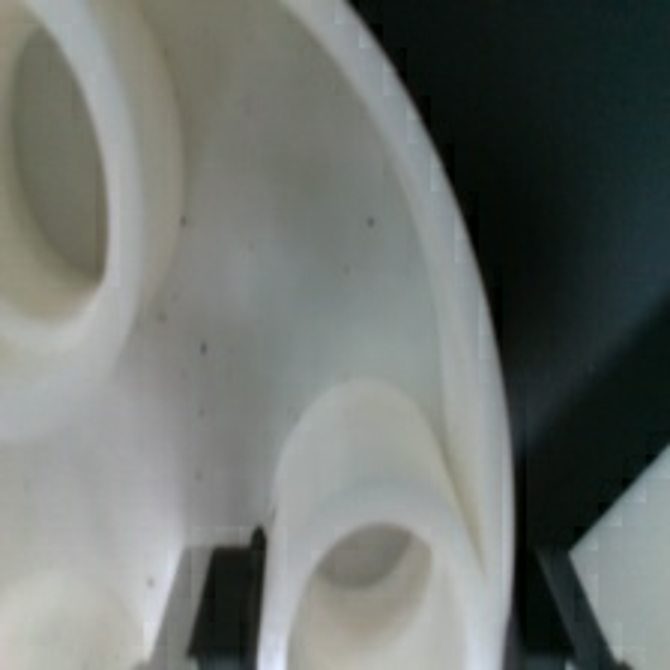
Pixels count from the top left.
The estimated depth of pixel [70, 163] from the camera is 9 centimetres.
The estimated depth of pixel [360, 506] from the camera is 9 centimetres.
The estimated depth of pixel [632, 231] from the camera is 9 centimetres.
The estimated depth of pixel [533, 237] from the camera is 9 centimetres.
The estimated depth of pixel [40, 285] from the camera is 9 centimetres.
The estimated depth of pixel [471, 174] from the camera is 9 centimetres.
